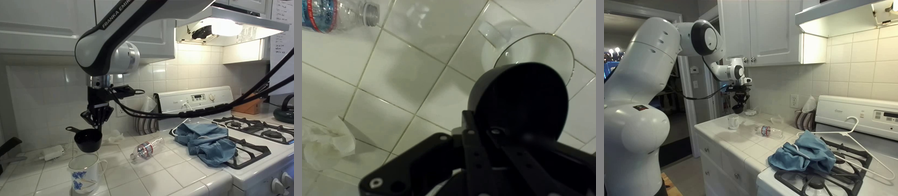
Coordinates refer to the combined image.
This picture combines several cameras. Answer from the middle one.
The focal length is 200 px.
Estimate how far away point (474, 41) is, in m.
0.307
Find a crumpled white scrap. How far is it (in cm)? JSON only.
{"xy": [326, 147], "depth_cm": 37.8}
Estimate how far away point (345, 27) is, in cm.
26.8
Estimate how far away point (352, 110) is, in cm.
36.3
